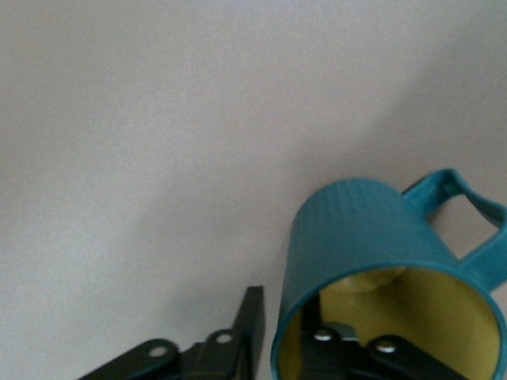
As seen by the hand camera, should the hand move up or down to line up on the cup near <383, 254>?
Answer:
Up
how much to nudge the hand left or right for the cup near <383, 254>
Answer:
Right 36 millimetres
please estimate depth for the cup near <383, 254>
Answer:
~125 millimetres
